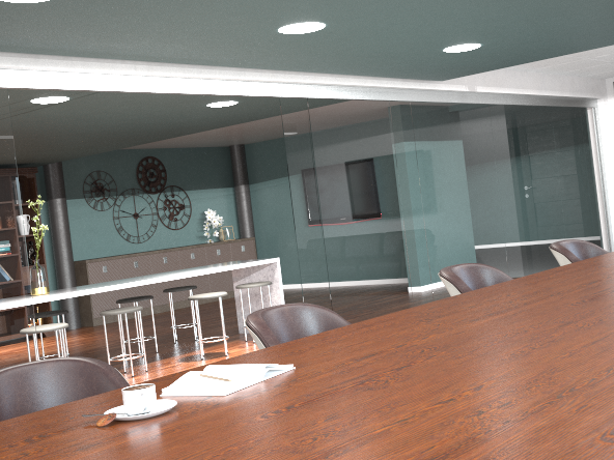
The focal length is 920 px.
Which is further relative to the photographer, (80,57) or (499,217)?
(499,217)

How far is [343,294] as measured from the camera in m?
6.57

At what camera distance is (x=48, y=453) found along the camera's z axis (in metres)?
1.65

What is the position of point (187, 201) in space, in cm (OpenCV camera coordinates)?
(-171, -41, 1329)

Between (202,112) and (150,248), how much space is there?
17.0ft

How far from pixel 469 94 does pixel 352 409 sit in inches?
264

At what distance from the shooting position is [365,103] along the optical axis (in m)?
6.94

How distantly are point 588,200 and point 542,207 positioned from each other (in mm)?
1090

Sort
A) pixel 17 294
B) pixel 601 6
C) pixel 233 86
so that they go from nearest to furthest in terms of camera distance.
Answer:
pixel 17 294, pixel 601 6, pixel 233 86

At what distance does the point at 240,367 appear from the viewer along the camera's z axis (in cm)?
215

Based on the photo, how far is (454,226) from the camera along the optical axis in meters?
7.74

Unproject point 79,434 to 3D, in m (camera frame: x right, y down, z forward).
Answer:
(-0.43, 0.39, 1.77)

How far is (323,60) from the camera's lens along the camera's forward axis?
585 centimetres

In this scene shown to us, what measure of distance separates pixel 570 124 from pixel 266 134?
4.52 metres

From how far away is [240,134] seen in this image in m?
12.2

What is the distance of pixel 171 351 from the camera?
8.22m

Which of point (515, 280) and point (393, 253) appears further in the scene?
point (393, 253)

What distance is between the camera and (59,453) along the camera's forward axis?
64.5 inches

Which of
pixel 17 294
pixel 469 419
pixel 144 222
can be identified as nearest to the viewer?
pixel 469 419

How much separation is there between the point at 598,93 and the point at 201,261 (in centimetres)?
582

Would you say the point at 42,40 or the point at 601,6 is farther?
the point at 601,6

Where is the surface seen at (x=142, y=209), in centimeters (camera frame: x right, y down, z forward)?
(-223, -28, 1265)

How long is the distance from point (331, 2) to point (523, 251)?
4.94 metres
